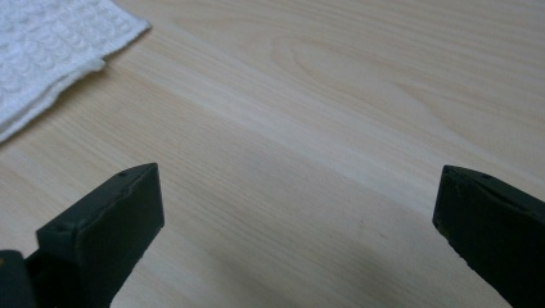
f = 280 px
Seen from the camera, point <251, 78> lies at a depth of 7 inches.
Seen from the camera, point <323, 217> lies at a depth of 5 inches.
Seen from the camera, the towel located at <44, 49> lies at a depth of 7 inches.
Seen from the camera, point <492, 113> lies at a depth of 6 inches.
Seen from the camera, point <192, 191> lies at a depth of 5 inches.
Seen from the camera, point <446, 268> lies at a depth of 4 inches.
